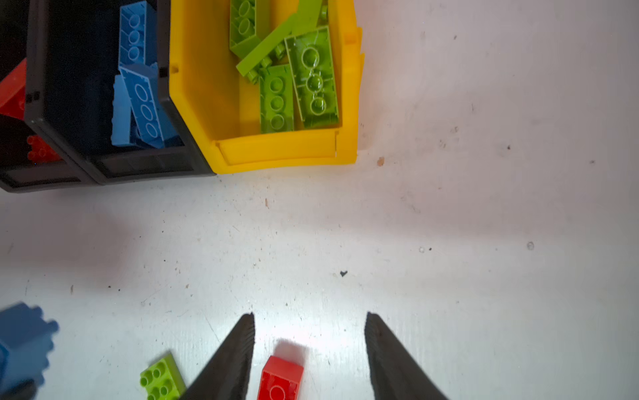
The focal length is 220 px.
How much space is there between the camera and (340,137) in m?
0.159

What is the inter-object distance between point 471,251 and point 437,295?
42 millimetres

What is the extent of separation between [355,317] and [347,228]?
7.1 centimetres

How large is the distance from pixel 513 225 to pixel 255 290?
22.1 centimetres

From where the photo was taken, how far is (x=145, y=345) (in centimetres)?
22.9

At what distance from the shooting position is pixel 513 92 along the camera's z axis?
18.0 centimetres

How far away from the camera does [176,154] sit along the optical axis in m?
0.186

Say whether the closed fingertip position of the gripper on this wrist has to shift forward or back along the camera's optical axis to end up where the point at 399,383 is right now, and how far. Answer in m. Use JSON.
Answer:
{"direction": "back", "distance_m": 0.032}

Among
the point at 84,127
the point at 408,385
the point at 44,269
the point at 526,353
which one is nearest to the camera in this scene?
the point at 408,385

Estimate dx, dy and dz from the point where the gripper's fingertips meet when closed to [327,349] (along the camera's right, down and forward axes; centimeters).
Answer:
(1.9, 7.2, 10.1)

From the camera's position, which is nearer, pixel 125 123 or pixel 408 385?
pixel 408 385

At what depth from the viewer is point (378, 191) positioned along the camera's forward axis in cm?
19.5

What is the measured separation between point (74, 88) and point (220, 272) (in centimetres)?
19.4

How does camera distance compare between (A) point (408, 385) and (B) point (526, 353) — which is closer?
(A) point (408, 385)

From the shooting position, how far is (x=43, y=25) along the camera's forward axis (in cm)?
17.5

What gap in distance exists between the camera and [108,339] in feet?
0.780

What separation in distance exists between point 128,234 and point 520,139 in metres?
0.375

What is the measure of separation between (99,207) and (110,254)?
0.052 metres

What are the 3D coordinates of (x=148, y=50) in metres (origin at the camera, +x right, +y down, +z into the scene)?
(-0.157, -0.138, 0.223)

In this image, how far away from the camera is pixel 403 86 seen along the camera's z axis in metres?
0.197

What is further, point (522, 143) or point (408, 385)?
point (522, 143)

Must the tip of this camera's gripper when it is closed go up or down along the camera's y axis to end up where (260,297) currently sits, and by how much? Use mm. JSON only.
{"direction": "down", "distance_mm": 36}

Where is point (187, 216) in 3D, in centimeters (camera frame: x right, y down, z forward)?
(-12.2, 1.7, 22.9)

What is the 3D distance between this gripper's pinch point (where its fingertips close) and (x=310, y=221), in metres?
0.115

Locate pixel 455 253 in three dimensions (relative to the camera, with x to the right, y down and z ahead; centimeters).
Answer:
(12.0, 4.2, 18.1)

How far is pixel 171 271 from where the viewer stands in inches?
9.00

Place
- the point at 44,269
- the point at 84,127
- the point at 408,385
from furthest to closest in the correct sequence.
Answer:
the point at 44,269 > the point at 84,127 > the point at 408,385
